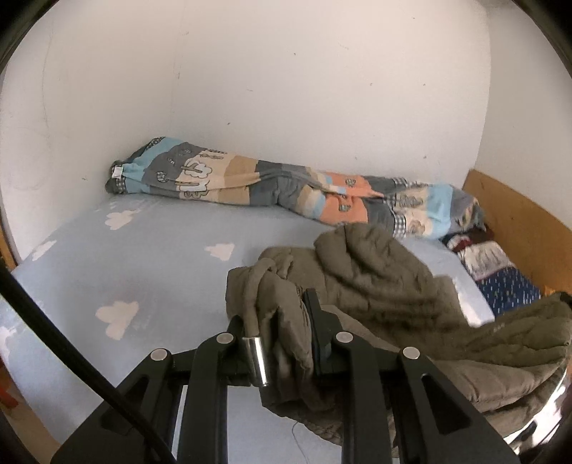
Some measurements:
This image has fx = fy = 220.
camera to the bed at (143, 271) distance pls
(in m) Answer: It's about 0.419 meters away.
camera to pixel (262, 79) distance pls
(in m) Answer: It's about 0.947 meters away.
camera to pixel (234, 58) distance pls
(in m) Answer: It's about 0.879 meters away.
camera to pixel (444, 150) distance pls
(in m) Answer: It's about 1.033 meters away.
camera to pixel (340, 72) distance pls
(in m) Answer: It's about 0.896 meters away.
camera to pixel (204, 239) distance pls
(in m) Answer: It's about 0.574 meters away.
